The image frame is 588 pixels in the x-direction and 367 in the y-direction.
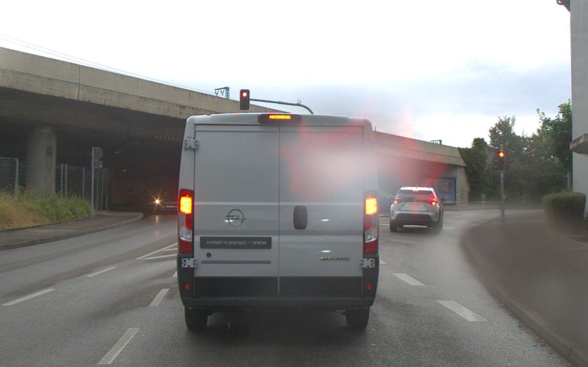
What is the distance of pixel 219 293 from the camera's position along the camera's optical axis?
654 centimetres

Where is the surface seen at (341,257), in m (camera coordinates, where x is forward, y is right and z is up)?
(6.65, 0.47, -0.70)

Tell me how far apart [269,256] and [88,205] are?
27.0 meters

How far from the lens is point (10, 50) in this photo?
3177cm

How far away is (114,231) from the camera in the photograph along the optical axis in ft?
80.9

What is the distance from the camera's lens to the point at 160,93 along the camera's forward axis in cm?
3896

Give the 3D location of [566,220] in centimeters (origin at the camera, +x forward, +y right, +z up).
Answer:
(2109, 851, -112)

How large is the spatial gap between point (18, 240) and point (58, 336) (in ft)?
43.0

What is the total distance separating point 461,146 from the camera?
2814 inches

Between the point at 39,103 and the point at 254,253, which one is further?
the point at 39,103

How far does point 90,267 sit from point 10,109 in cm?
2402

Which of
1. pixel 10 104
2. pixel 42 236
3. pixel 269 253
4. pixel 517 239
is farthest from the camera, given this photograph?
pixel 10 104

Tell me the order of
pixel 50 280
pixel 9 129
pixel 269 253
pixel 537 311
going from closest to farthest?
pixel 269 253
pixel 537 311
pixel 50 280
pixel 9 129

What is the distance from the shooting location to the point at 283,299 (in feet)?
21.6

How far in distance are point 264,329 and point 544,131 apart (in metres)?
31.6

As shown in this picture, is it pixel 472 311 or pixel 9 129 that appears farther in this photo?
pixel 9 129

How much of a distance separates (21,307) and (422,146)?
58296mm

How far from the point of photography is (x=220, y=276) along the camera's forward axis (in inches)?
261

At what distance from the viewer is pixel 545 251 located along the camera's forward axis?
14.7 m

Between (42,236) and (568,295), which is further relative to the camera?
(42,236)

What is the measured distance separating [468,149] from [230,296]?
6912 cm

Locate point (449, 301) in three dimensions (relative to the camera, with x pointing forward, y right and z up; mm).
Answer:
(9382, 2154, -1559)

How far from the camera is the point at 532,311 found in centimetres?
796
